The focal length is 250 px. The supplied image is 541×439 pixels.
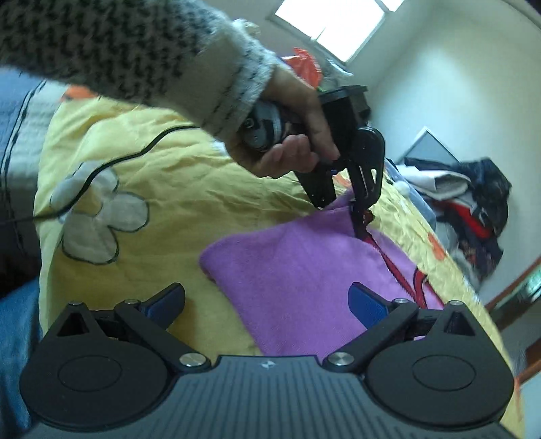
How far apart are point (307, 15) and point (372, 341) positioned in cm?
254.0

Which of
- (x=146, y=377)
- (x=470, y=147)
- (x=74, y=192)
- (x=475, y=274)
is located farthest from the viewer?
(x=470, y=147)

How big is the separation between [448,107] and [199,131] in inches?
110.83

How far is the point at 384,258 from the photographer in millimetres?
313

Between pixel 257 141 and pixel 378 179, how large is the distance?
14.7cm

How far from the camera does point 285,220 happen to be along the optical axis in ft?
0.881

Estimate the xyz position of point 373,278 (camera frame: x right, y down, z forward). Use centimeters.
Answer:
(12.1, 6.0, 27.1)

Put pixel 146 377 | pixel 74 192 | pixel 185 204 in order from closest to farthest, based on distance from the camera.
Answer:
1. pixel 146 377
2. pixel 74 192
3. pixel 185 204

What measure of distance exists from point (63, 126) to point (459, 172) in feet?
7.379

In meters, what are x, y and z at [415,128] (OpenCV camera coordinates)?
(1.597, -1.071, 2.269)

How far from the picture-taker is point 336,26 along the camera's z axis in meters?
1.834

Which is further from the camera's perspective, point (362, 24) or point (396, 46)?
point (396, 46)

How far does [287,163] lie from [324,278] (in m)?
0.108

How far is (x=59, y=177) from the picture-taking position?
0.149m

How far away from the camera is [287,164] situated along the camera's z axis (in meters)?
0.211

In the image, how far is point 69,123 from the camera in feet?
0.619

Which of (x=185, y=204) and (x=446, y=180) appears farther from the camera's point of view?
(x=446, y=180)

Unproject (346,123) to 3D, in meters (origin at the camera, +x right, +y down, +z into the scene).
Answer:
(0.080, -0.105, 0.233)

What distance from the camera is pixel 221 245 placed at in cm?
18.4

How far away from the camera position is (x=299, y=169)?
0.739ft

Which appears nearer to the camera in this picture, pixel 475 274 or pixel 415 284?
pixel 415 284

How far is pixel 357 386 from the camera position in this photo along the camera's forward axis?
0.043 meters

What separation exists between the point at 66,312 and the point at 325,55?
271.4 centimetres
